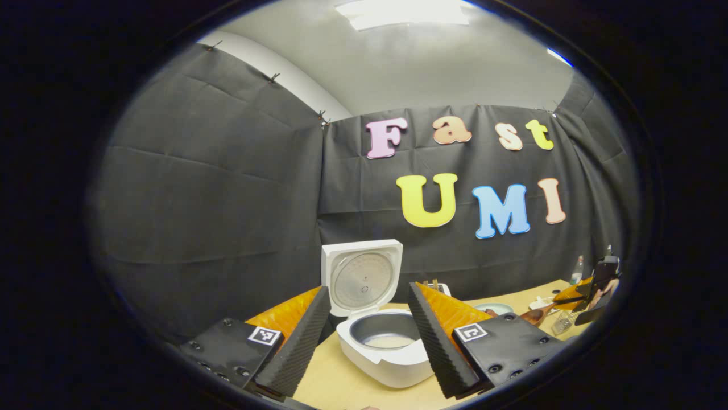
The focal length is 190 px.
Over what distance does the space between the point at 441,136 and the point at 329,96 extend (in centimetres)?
230.5

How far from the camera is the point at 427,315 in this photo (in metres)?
0.09

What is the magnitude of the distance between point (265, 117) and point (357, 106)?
7.723 ft

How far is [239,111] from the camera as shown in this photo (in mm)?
625

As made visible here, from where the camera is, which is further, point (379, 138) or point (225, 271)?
point (379, 138)

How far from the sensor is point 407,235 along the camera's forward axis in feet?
3.15

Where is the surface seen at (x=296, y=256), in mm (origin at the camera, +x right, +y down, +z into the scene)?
(-392, 326, 961)

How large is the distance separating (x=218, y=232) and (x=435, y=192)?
3.511 feet

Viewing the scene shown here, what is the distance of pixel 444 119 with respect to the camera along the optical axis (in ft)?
3.29

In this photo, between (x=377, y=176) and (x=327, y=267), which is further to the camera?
(x=377, y=176)

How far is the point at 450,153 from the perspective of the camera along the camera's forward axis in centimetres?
95.0

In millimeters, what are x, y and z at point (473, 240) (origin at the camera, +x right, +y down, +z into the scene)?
(575, 203, 821)

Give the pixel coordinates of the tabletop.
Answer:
(341, 387)

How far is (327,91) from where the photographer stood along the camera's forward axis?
231.8 centimetres

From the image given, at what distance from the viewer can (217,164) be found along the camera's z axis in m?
0.55

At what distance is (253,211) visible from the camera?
736 mm

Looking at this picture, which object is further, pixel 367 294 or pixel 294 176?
pixel 294 176

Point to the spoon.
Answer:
(537, 314)

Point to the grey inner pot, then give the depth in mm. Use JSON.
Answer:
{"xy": [387, 333], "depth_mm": 467}

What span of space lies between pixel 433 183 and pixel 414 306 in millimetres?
944
